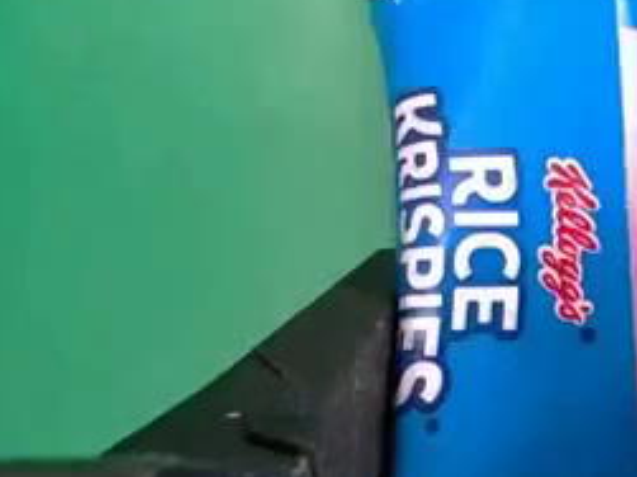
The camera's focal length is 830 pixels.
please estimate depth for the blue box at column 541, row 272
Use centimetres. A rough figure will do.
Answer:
Its depth is about 8 centimetres.
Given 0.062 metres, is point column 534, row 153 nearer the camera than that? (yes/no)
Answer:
No.
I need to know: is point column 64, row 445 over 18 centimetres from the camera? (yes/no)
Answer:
Yes.
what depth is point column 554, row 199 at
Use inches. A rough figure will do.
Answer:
I'd say 3 inches.
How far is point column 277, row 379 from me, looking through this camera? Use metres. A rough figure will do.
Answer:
Somewhere near 0.07 metres.
